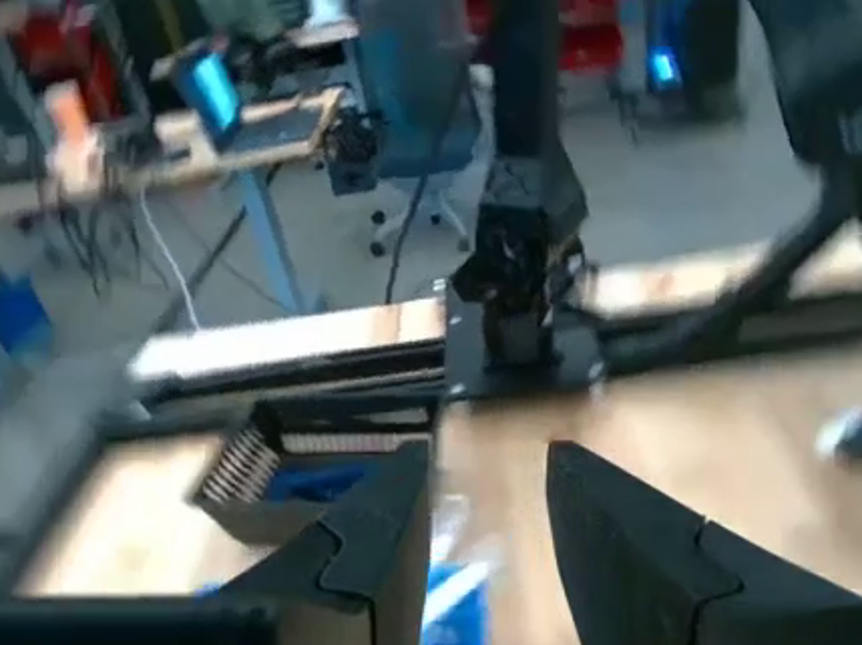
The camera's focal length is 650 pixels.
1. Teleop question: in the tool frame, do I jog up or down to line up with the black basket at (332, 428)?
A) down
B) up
A)
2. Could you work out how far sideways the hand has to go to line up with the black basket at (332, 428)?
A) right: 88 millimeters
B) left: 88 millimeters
B)
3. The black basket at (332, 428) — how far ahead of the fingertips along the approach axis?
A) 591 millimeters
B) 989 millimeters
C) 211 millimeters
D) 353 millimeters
D)
